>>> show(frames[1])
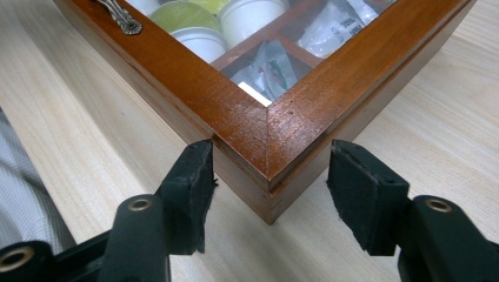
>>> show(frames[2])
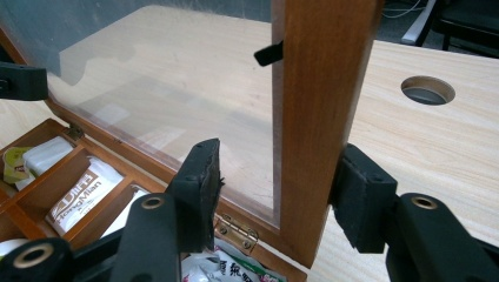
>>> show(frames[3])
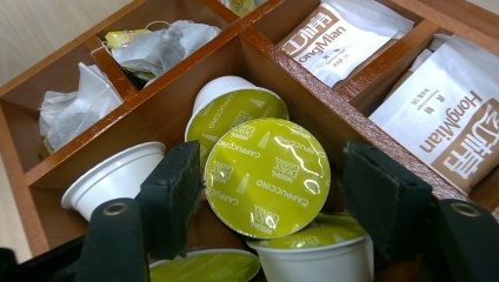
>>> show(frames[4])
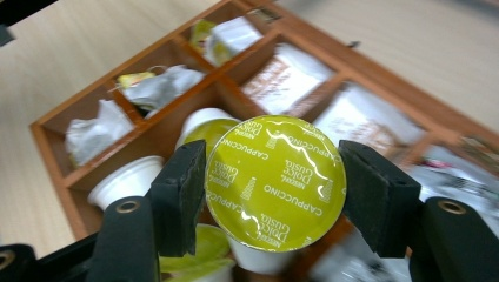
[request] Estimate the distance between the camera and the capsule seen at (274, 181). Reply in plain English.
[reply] 8.5 centimetres.
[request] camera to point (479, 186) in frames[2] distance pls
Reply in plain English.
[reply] It's 19.5 centimetres away.
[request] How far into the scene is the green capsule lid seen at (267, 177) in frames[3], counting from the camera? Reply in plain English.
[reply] Maybe 10.2 centimetres.
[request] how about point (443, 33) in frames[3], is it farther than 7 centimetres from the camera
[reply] Yes.
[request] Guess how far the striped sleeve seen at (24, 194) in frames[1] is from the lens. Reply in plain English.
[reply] I'd say 19.6 centimetres.
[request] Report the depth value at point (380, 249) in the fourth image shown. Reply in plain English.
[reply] Somewhere near 7.0 centimetres.
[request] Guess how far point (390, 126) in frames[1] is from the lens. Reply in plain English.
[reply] It's about 16.5 centimetres away.
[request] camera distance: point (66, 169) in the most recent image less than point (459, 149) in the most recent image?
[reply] No.
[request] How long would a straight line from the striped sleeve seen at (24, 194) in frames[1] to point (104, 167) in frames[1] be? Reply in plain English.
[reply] The distance is about 9.3 centimetres.
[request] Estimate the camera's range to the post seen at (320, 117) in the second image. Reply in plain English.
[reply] Estimated at 6.4 centimetres.
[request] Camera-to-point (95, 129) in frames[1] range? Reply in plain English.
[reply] 17.5 centimetres, roughly.
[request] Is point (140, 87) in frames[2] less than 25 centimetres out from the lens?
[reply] Yes.
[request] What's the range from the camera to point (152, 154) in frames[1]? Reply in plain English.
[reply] About 16.3 centimetres from the camera.
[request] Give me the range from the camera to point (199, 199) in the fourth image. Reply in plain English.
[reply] Its depth is about 8.0 centimetres.
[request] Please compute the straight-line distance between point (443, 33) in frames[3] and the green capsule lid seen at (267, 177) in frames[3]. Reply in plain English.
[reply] Close to 9.8 centimetres.
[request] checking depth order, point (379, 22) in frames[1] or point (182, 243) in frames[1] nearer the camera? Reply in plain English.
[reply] Point (182, 243) in frames[1], it seems.
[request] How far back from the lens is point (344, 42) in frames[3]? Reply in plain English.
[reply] It's roughly 13.2 centimetres from the lens.
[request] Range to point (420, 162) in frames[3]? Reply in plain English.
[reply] Somewhere near 9.0 centimetres.
